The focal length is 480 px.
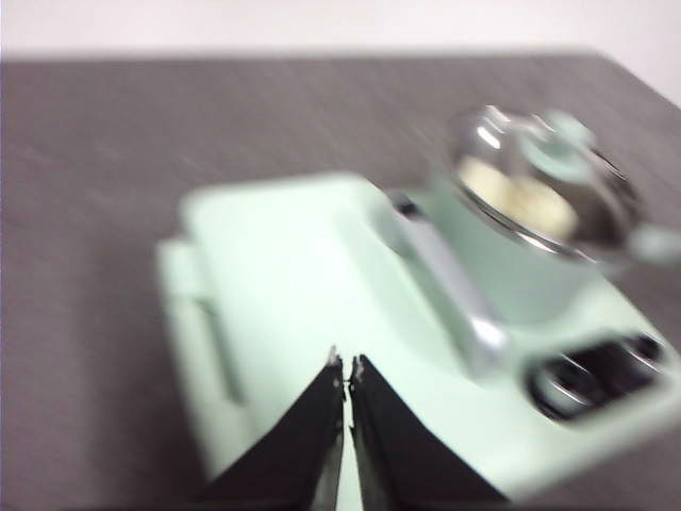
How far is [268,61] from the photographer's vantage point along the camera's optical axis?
0.693 meters

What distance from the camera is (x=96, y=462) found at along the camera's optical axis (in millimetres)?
310

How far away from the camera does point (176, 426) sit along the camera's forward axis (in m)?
0.334

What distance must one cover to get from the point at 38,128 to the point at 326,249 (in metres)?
0.366

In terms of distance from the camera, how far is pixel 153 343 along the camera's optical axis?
1.219 feet

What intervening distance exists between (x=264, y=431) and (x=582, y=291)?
9.97 inches

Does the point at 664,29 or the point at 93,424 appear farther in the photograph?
the point at 664,29

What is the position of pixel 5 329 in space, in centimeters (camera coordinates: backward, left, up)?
(-35.5, 25.1, -5.4)

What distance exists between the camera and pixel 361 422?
0.331 feet

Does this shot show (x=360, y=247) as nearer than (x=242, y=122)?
Yes

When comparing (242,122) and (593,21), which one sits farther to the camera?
(593,21)

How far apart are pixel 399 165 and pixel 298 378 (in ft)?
1.244

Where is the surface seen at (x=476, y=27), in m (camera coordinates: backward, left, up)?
(-0.840, -0.221, 0.396)

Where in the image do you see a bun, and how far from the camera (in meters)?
(532,213), 0.390 meters

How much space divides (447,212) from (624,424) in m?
0.194

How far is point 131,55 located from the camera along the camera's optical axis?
0.628 metres

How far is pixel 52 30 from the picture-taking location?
57.8 cm

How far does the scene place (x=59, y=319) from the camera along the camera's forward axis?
1.209ft
